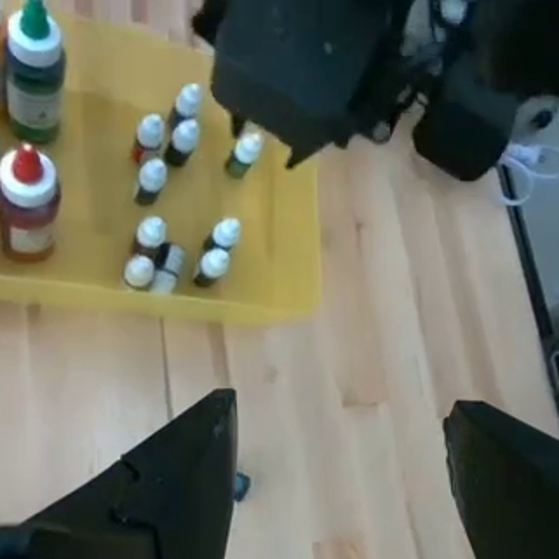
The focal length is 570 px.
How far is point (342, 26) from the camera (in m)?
0.182
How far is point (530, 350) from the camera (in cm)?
54.0
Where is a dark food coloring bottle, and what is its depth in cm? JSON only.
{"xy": [155, 173], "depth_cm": 38.2}
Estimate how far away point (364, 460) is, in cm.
43.8
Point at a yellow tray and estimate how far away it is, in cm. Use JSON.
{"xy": [131, 68], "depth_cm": 40.9}
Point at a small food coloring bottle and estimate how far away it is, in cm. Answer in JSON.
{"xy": [35, 54], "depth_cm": 31.5}
